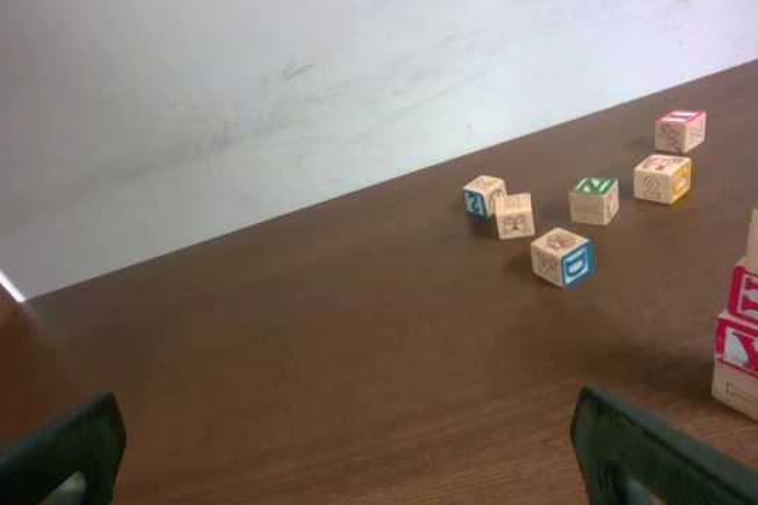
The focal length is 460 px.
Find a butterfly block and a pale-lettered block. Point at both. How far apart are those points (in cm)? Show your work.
Butterfly block: pixel (593, 195), depth ≈ 38.1 cm
Pale-lettered block: pixel (662, 181), depth ≈ 37.7 cm
Offset across the image ≈ 5.7 cm
Depth offset = 38.1 − 37.7 = 0.4 cm
Distance = √(offset across the image² + depth offset²) = √(5.7² + 0.4²) = 5.7 cm
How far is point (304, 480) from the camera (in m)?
0.279
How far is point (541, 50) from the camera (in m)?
0.544
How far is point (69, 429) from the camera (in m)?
0.076
